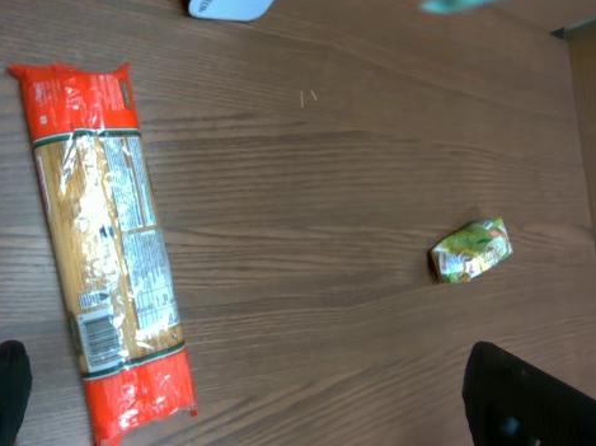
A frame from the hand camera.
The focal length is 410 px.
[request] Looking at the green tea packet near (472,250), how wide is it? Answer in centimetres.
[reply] The green tea packet near (472,250) has a width of 6.0cm.
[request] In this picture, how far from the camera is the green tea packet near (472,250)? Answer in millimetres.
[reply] Relative to the camera, the green tea packet near (472,250) sits at a depth of 533mm.
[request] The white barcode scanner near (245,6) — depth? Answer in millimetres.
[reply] The camera is separated from the white barcode scanner near (245,6) by 409mm.
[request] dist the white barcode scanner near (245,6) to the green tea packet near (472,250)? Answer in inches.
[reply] The green tea packet near (472,250) lies at a distance from the white barcode scanner near (245,6) of about 16.1in.
